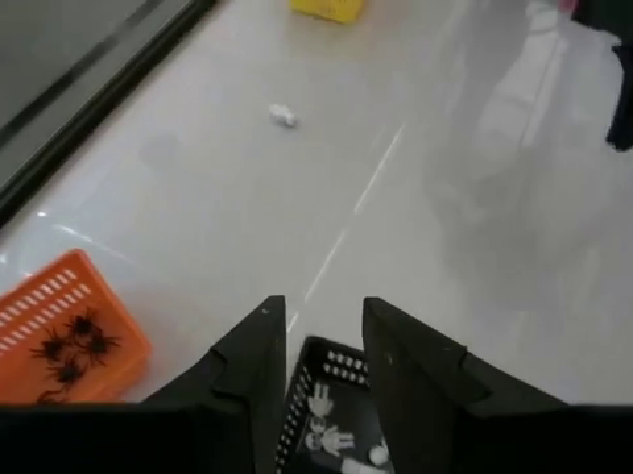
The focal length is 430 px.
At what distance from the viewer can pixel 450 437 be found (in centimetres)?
6.2

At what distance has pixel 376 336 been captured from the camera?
9.2cm

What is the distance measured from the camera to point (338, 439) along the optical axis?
316 mm

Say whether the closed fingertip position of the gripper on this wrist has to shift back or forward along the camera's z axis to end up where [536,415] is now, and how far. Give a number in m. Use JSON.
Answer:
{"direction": "back", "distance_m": 0.064}

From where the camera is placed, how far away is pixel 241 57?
0.532 meters

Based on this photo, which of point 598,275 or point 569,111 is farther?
point 569,111

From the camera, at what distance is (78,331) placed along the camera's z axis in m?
0.348

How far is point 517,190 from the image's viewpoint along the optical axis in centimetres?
45.0

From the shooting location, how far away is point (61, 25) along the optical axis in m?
1.908

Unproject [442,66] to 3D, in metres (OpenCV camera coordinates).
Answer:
(0.154, -0.210, 0.537)

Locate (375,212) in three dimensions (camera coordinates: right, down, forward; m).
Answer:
(0.057, -0.024, 0.429)

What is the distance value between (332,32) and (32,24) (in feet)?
6.664

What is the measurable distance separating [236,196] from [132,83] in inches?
8.24

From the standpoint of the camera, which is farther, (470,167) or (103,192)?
(470,167)

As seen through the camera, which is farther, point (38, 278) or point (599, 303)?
point (599, 303)

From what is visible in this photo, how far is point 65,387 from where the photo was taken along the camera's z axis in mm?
327

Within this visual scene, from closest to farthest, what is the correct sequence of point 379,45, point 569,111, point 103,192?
point 103,192
point 569,111
point 379,45

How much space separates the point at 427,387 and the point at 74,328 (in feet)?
1.189

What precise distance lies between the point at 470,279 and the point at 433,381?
353mm

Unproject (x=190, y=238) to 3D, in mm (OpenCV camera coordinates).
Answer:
(-122, 2, 405)

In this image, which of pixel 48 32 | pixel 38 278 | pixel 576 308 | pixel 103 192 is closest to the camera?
pixel 38 278

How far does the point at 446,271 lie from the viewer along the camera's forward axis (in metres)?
0.402

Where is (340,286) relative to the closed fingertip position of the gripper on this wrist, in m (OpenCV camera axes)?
(0.019, 0.025, 0.279)

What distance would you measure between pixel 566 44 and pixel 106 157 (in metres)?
0.583

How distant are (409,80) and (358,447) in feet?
1.343

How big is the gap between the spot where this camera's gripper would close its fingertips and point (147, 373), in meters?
0.288

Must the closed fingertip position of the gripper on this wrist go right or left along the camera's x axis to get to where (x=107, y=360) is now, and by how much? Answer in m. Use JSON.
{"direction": "left", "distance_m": 0.175}
